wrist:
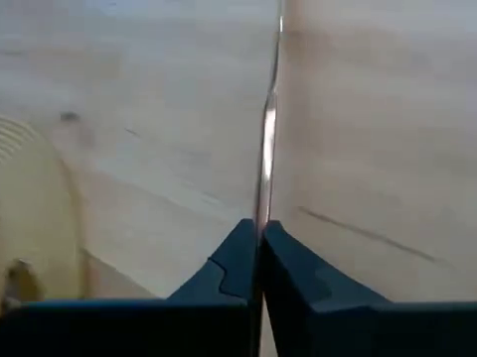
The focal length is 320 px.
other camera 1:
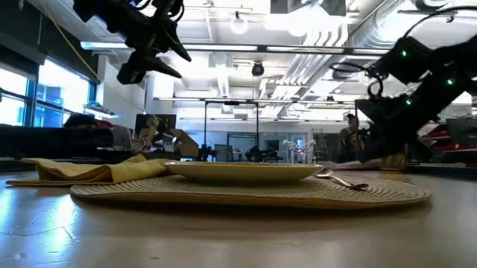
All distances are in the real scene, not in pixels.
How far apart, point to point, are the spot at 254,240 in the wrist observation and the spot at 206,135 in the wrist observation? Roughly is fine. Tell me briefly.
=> approx 11 cm
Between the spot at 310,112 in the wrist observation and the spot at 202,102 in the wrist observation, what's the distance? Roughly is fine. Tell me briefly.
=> Somewhere around 7 cm.
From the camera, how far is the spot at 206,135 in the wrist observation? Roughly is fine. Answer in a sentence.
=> I'd say 18 cm.
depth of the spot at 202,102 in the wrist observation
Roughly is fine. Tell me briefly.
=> About 19 cm from the camera.
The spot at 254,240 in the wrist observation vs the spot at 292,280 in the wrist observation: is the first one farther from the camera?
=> Yep
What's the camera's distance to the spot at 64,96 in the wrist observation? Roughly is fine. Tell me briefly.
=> Close to 24 cm.
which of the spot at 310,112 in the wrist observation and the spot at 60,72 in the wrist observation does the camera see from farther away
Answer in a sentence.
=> The spot at 60,72 in the wrist observation is deeper.
